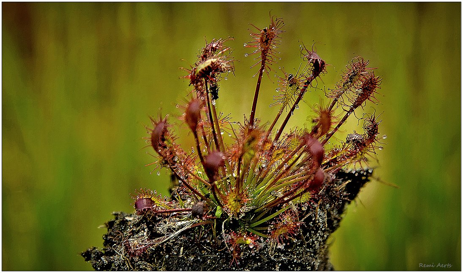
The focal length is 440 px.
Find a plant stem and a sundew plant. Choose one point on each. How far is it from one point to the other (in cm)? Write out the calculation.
Plant stem: at (256, 92), depth ~ 13.2 cm
Sundew plant: at (255, 151), depth ~ 12.4 cm
Gap in the image plane ~ 1.8 cm
Depth gap = 13.2 - 12.4 = 0.8 cm
Total distance = sqrt(gap in the image plane**2 + depth gap**2) = sqrt(1.8**2 + 0.8**2) = 2.0 cm
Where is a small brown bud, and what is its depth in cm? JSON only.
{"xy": [192, 114], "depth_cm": 11.5}
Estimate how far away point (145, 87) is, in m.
0.180
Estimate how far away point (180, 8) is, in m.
0.176
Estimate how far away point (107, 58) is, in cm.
17.5
